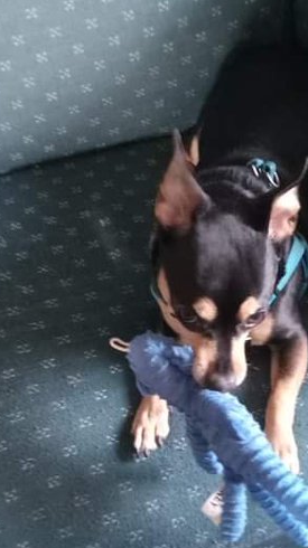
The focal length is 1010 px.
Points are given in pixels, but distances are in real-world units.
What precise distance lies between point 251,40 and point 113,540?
0.84 metres

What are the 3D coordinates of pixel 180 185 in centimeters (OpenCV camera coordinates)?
(3, -11, 125)

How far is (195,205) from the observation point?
1282 millimetres

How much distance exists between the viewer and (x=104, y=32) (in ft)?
5.10

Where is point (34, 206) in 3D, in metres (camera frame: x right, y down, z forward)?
(-0.19, -0.10, 1.59)

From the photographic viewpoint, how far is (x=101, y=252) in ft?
4.97

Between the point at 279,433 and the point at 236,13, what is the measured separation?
0.70 m

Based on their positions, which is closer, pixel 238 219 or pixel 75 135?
pixel 238 219

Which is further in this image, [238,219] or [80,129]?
[80,129]

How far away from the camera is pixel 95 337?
1403 millimetres

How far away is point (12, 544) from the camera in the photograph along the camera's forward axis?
1.25 meters

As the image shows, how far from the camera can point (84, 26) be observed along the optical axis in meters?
1.54

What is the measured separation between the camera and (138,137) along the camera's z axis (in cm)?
168

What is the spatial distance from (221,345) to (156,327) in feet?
0.54

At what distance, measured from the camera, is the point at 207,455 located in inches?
48.3

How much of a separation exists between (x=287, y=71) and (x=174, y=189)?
40cm

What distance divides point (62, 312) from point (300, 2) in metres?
0.64

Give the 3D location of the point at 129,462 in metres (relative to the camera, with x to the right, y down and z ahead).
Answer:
(-0.03, 0.24, 1.29)

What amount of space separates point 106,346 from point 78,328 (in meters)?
0.05

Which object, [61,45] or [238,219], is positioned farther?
[61,45]

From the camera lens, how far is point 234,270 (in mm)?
1272
